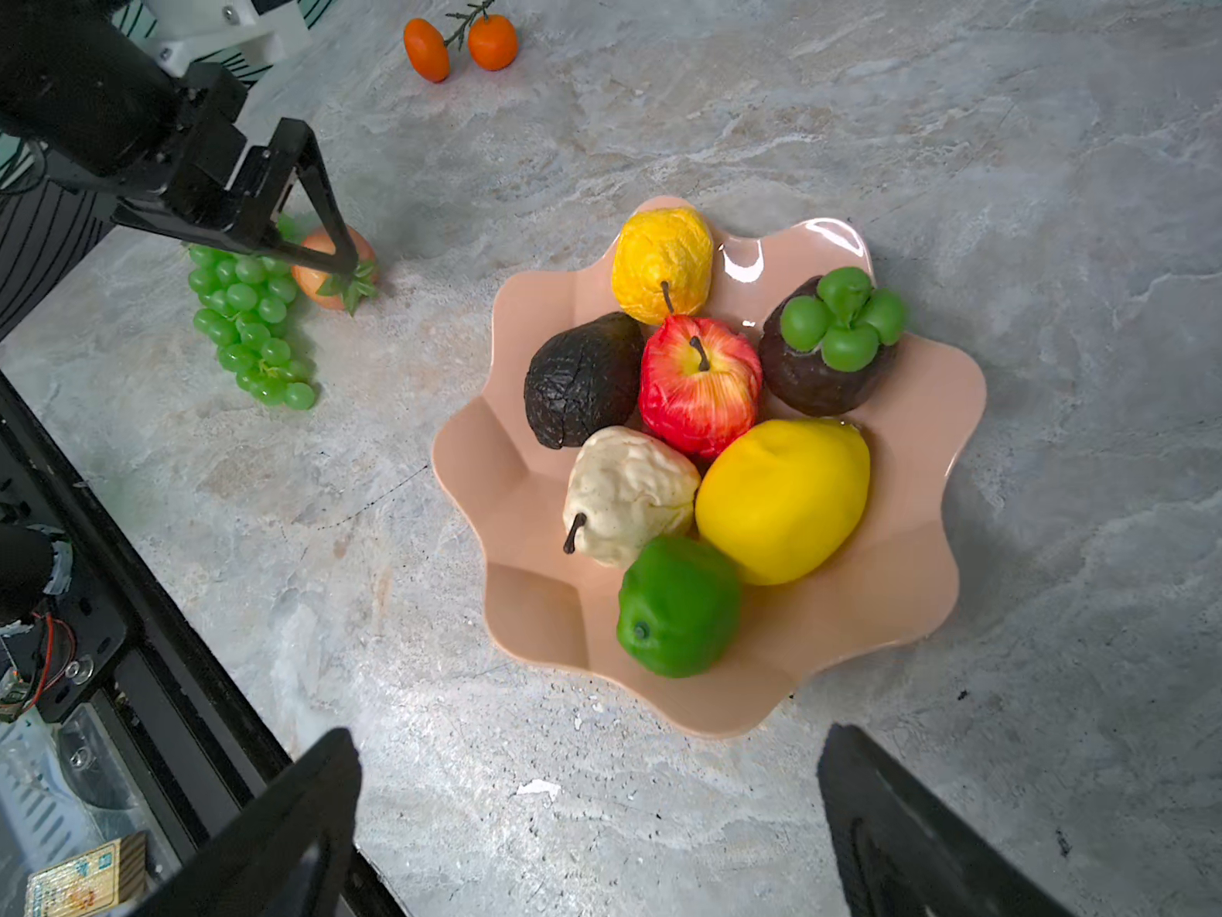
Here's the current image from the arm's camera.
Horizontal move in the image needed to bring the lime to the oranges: left.
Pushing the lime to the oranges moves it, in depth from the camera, farther
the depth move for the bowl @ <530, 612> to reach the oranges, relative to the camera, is farther
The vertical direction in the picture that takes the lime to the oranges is up.
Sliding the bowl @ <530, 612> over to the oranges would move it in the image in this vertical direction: up.
